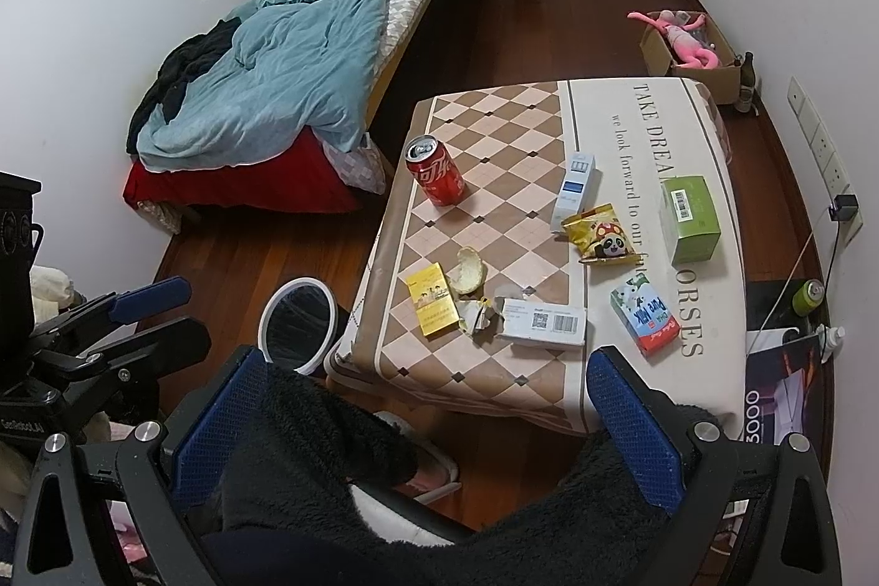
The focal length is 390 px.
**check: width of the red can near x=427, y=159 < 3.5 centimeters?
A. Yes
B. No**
B

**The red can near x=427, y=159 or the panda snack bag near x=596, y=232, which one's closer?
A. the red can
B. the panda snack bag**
B

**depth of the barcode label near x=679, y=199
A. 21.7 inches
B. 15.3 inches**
B

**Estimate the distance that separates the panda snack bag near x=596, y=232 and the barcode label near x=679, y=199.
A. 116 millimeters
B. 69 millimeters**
A

